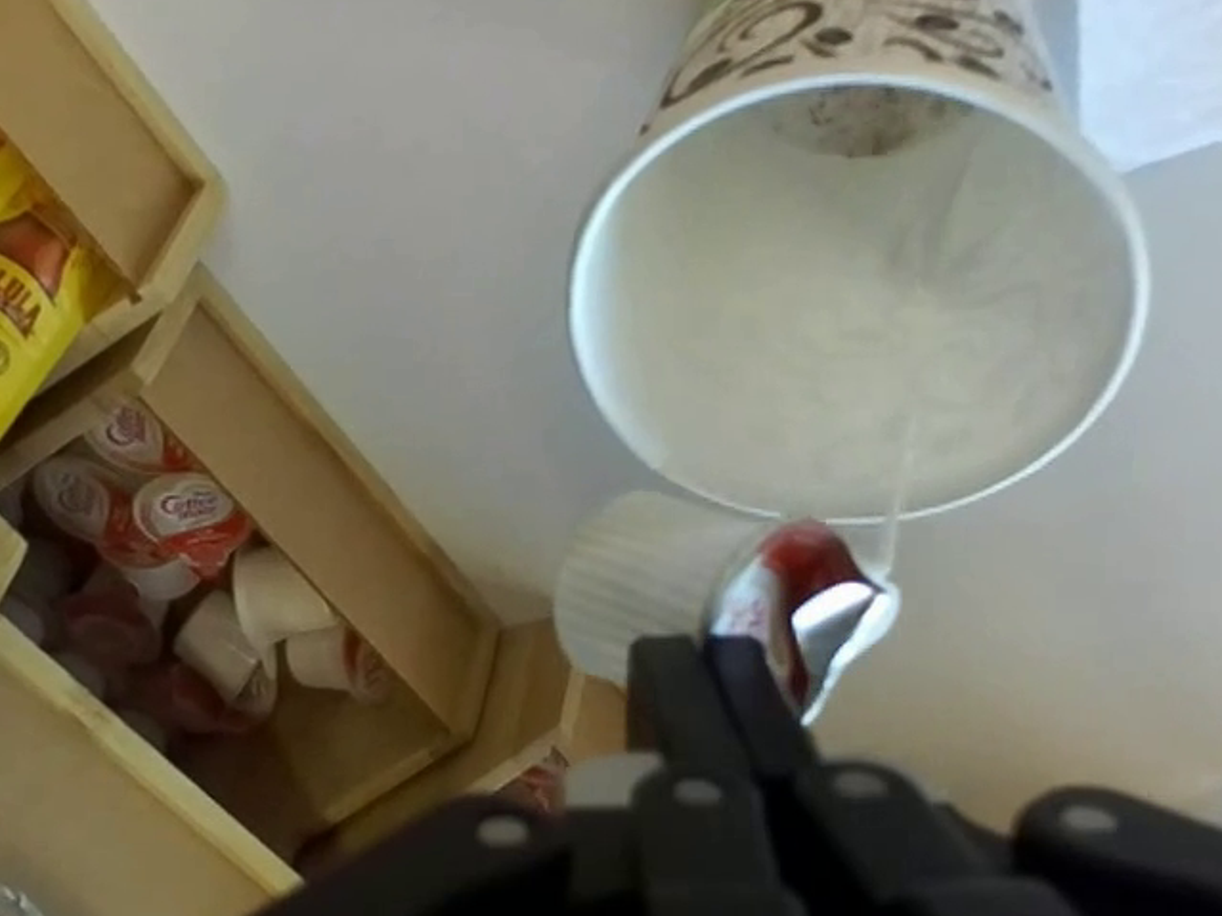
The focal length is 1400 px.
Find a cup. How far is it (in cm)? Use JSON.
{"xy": [846, 310], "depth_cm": 28.4}
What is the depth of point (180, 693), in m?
0.502
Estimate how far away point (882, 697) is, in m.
0.476
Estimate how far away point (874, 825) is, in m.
0.121
